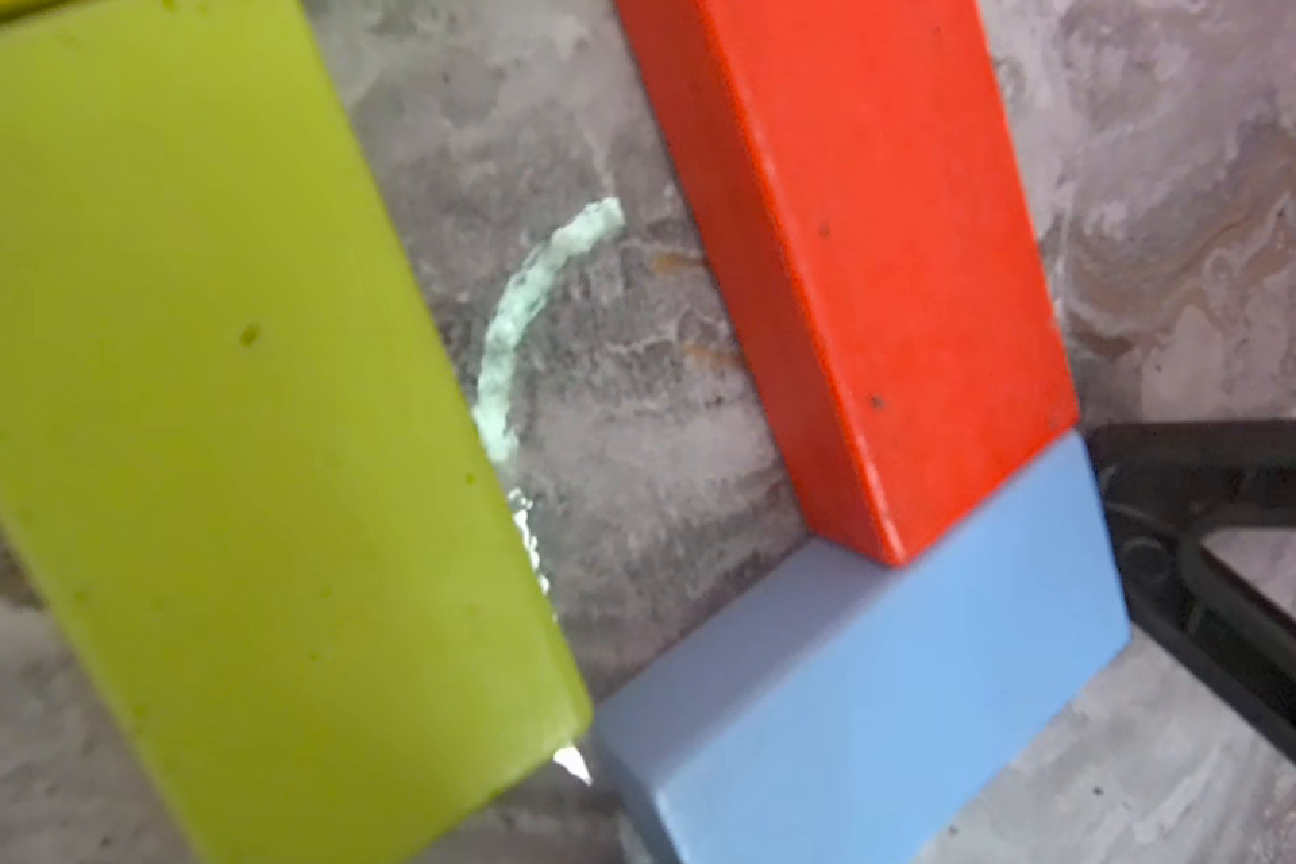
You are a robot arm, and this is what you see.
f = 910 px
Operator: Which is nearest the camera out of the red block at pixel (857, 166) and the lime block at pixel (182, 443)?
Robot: the lime block
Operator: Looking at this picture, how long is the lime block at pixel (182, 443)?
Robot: roughly 6.0 cm
